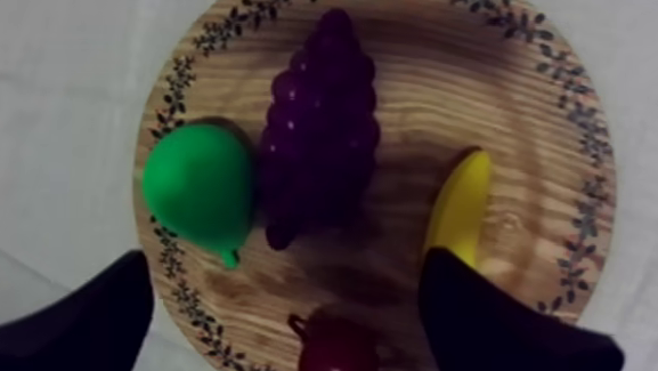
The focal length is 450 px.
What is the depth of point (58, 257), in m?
0.330
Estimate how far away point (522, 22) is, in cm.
22.0
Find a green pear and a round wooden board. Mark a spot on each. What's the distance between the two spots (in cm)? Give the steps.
Green pear: pixel (198, 186), depth ≈ 23.0 cm
Round wooden board: pixel (524, 123), depth ≈ 22.9 cm
Difference across the image ≈ 18.3 cm
Depth difference = 23.0 − 22.9 = 0.1 cm
Total distance = √(difference across the image² + depth difference²) = √(18.3² + 0.1²) = 18.3 cm
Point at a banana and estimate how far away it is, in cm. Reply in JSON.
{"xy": [461, 209], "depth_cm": 21.9}
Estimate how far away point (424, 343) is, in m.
0.254
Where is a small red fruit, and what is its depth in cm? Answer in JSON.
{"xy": [335, 349], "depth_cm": 23.0}
